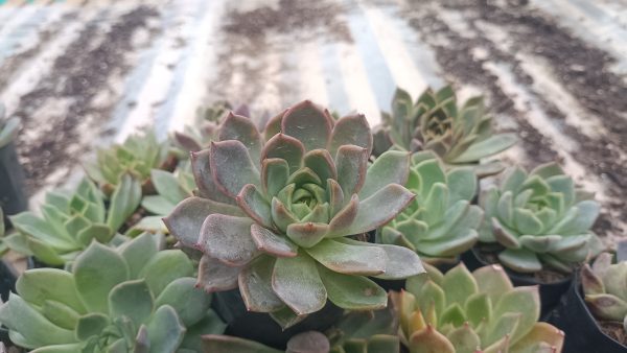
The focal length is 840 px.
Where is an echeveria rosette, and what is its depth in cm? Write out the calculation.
Pixel: (296, 214)
Endpoints: (179, 204), (417, 256)
Span in the image = √((417 - 179)² + (256 - 204)²) = 244 px
Physical span ≈ 9.5 cm
Depth = focal length × physical span / span in the image = 840 × 9.5 / 244 = 32.7 cm
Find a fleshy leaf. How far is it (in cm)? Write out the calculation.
Pixel: (349, 257)
Endpoints: (306, 251), (385, 263)
Span in the image = √((385 - 306)² + (263 - 251)²) = 80 px
Physical span ≈ 3.0 cm
Depth = focal length × physical span / span in the image = 840 × 3.0 / 80 = 31.5 cm
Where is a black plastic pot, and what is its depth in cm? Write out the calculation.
Pixel: (265, 322)
Endpoints: (215, 311), (334, 323)
Span in the image = √((334 - 215)² + (323 - 311)²) = 120 px
Physical span ≈ 5.1 cm
Depth = focal length × physical span / span in the image = 840 × 5.1 / 120 = 35.7 cm
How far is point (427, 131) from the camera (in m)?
0.525
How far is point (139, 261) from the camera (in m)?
0.383
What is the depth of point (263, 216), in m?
0.325
